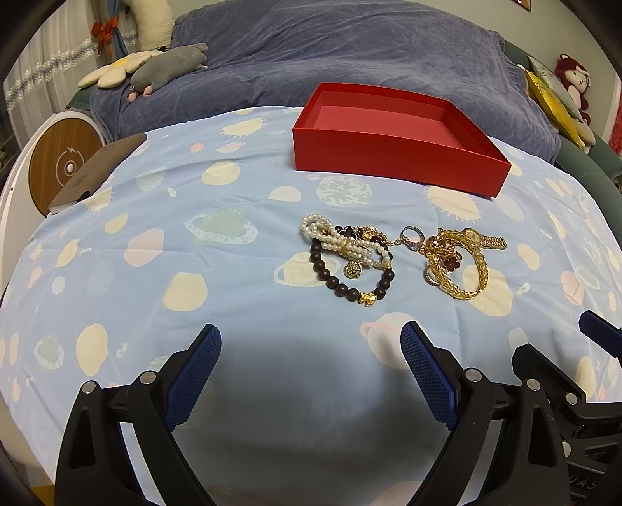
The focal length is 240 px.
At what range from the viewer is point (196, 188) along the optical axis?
228 millimetres

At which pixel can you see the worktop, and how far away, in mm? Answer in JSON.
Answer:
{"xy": [163, 241], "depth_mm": 185}

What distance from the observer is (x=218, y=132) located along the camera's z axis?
12.39 inches

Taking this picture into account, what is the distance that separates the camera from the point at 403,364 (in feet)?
0.413

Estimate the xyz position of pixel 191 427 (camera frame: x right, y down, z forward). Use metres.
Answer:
(-0.070, 0.096, 0.101)

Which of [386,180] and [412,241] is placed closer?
[412,241]

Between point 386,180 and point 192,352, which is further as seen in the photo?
point 386,180

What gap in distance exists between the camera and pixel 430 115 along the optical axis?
0.345 metres

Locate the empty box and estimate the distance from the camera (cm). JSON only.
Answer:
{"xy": [393, 155], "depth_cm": 21.1}

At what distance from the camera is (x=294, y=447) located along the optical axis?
0.326 ft

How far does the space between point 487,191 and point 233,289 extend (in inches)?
10.99

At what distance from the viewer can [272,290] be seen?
157mm

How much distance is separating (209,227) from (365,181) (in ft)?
0.505

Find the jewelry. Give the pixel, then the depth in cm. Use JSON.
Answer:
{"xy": [388, 275], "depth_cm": 16.0}

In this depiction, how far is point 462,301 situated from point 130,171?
0.443m

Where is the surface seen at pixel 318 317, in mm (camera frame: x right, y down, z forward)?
(4, 34, 146)

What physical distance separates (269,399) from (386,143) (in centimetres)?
22.7

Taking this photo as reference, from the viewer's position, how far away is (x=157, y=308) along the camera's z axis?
0.482 ft

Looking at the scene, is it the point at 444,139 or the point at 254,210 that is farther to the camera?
the point at 444,139

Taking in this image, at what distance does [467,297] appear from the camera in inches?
5.90
